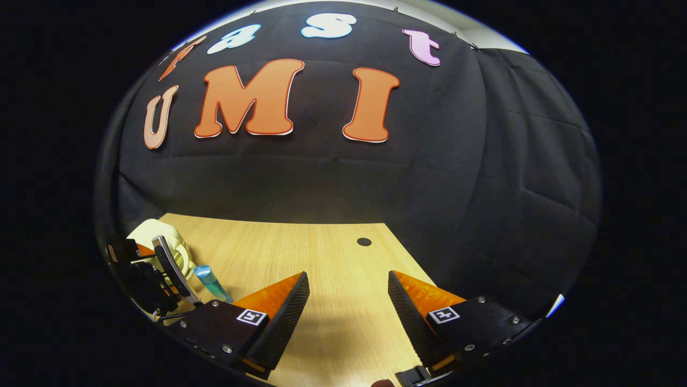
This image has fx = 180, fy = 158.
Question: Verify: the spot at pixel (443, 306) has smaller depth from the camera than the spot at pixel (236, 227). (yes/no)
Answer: Yes.

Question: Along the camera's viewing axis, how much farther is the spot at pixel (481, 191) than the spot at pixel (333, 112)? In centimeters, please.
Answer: 9.1

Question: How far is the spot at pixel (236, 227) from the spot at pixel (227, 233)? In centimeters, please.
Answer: 5.5

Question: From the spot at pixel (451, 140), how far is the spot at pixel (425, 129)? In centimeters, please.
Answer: 15.0

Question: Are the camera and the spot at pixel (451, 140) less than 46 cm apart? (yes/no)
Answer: No.

